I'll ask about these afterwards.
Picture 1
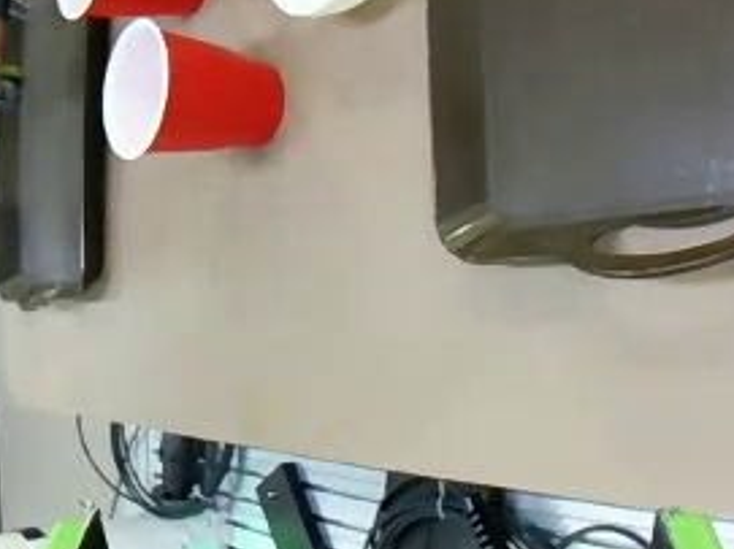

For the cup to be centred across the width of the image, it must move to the right.
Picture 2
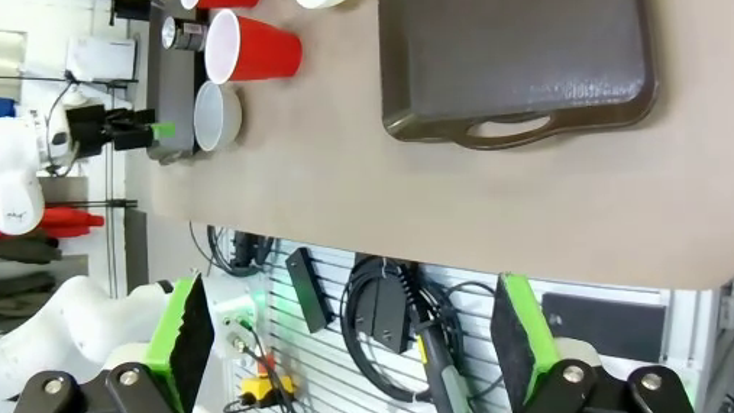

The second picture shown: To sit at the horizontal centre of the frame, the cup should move right.
